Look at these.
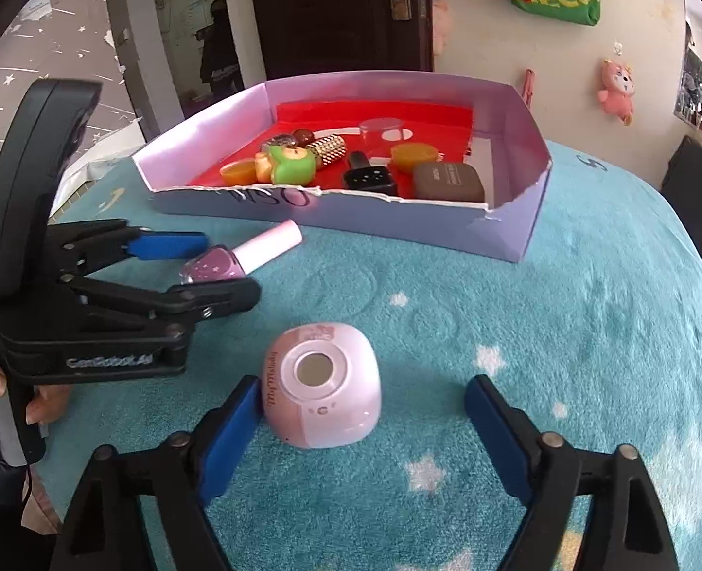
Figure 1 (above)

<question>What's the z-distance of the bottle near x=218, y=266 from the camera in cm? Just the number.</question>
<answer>15.1</answer>
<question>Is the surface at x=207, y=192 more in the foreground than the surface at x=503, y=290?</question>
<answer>No</answer>
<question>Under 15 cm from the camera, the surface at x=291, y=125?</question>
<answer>No</answer>
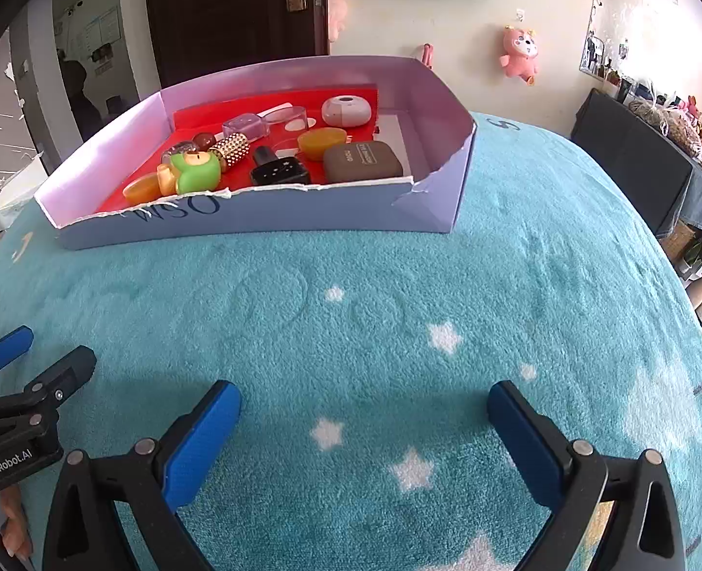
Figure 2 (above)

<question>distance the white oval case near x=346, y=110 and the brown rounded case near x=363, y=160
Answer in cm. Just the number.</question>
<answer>9.6</answer>
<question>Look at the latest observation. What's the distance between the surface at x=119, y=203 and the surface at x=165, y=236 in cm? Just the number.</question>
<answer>10.7</answer>
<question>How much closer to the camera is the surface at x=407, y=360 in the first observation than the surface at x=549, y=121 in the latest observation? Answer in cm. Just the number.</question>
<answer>84.2</answer>
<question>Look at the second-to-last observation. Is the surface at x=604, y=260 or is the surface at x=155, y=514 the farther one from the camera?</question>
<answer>surface at x=604, y=260</answer>
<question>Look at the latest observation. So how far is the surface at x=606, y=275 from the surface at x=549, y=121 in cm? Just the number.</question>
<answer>132.0</answer>
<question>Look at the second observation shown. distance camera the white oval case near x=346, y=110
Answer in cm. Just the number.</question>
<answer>23.3</answer>
